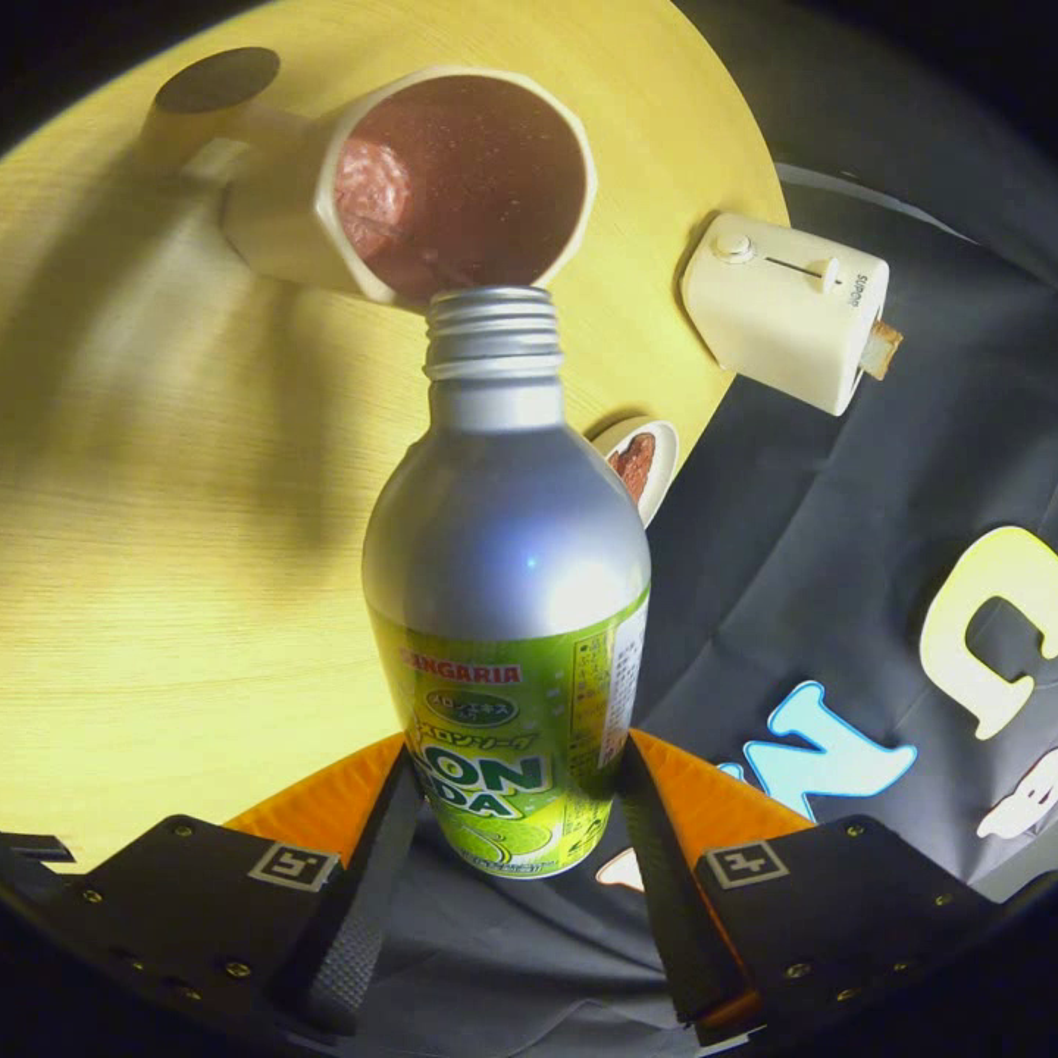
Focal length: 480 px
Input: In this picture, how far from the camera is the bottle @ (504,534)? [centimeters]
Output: The depth is 8.1 centimeters.
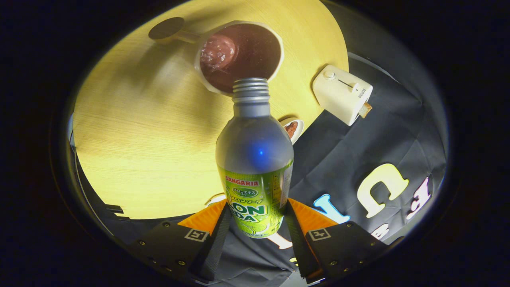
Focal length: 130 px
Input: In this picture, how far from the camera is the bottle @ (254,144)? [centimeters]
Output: The depth is 8.1 centimeters.
